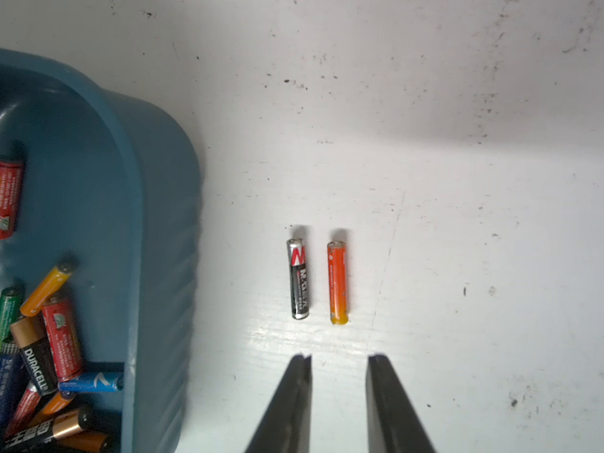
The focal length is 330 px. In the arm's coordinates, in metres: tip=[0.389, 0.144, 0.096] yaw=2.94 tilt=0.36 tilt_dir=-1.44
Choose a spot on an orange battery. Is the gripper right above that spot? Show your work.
Orange battery: pixel (335, 247)
Where the gripper would land: (351, 264)
Offset right in the picture ≈ -0.008 m
Offset up in the picture ≈ 0.011 m
Picture right, in the arm's axes = (cos(yaw), sin(yaw)) = (cos(2.94), sin(2.94)) = (-0.980, 0.200)
Picture up, in the arm's axes = (-sin(yaw), cos(yaw)) = (-0.200, -0.980)
Move = offset right * picture right + offset up * picture up = -0.008 * (-0.980, 0.200) + 0.011 * (-0.200, -0.980) = (0.006, -0.012) m
Goal = tip + move = (0.389, 0.144) + (0.006, -0.012) = (0.395, 0.132) m
Length of the move = sqrt(0.006^2 + (-0.012)^2) = 0.013 m
Lined up (within 0.02 m)? 0.013 < 0.02, so yes
